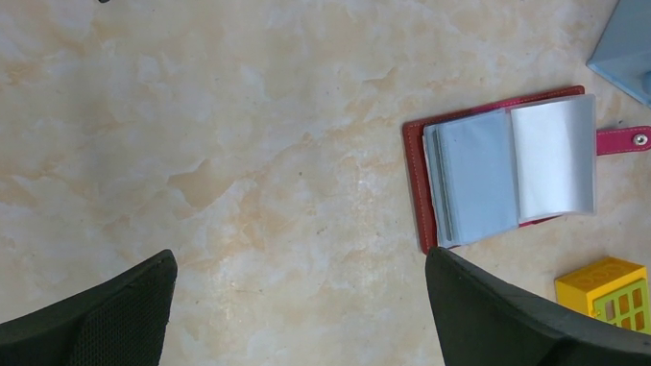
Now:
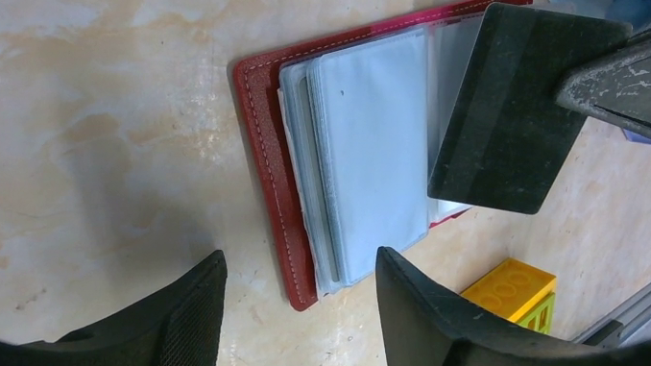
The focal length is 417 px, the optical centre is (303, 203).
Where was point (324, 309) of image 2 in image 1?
hidden
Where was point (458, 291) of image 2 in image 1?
[560, 275]
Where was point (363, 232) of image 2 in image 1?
[469, 213]
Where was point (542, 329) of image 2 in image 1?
[638, 308]
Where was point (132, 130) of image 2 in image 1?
[362, 162]
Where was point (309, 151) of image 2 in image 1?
[439, 170]
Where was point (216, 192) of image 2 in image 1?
[395, 190]
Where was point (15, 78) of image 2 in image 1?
[326, 144]
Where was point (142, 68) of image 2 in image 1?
[366, 138]
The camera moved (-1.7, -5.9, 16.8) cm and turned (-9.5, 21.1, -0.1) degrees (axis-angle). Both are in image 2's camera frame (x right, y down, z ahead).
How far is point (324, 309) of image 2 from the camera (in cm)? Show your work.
Match in image 1: hidden, so can't triangulate
Depth ≈ 19.4 cm
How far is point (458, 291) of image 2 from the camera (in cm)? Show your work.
Match in image 1: (560, 275)
Lens distortion: small
With the camera's turn undone = (560, 275) rotated by (9.5, -21.1, 0.1) degrees = (378, 200)
Parallax in y = 200 − 291 = -91 px
Pixels from centre = 200 − 203 = -3 px
Depth = (focal length × move down − pixels from centre × move ahead) ÷ parallax = (417 × (-5.9) − (-3) × 16.8) ÷ (-91) = (-2460.3 − (-50.4)) ÷ (-91) = -2409.9 ÷ (-91) = 26.5 cm
